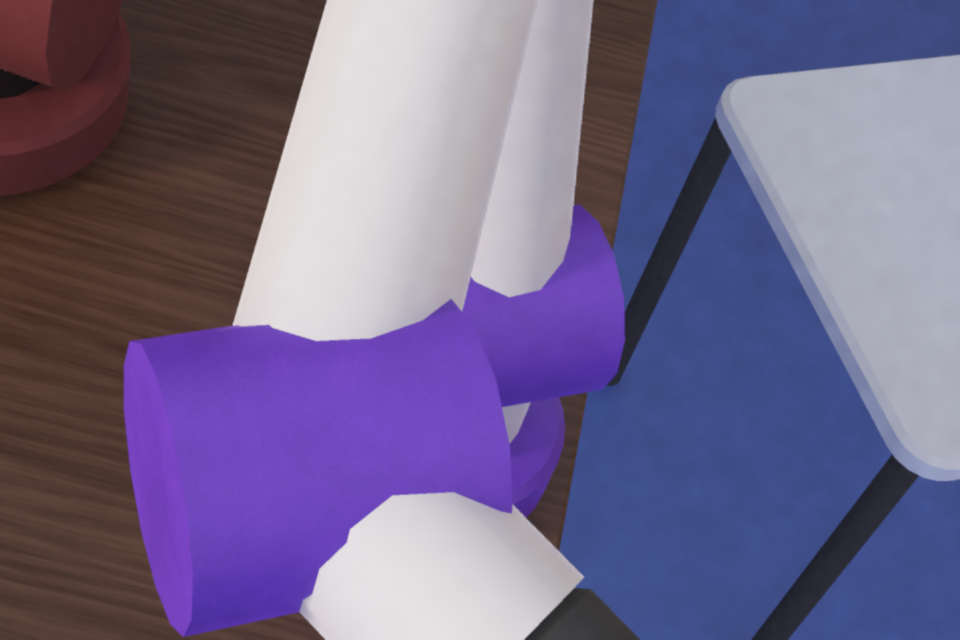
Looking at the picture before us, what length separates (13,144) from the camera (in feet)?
2.418

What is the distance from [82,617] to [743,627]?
121.8 centimetres

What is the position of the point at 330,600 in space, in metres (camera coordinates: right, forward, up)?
(-0.036, 0.407, -0.067)

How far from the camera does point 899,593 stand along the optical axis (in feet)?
6.033

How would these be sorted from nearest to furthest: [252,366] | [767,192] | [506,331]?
[252,366] → [506,331] → [767,192]

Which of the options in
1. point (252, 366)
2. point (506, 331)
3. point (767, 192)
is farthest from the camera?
point (767, 192)

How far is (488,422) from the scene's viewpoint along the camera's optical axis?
412 mm

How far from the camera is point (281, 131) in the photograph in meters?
0.820

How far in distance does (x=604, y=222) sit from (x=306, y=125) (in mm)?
401

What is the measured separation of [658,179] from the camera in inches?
83.97

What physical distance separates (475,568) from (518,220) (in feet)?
0.722

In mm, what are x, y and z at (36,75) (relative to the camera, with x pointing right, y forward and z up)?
(-185, 704, 102)

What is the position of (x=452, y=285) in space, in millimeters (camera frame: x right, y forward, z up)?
(-7, 436, 9)

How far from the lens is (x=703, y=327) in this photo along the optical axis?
2004mm

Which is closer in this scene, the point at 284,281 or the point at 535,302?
the point at 284,281

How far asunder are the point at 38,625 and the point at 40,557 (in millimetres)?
29

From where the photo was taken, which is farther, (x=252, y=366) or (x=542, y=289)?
(x=542, y=289)

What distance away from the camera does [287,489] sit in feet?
1.288

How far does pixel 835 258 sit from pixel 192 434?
1.153 metres

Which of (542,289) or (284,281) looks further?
(542,289)

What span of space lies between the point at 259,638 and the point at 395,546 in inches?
10.94

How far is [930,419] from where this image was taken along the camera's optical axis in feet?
4.559

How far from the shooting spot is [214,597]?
39.7cm
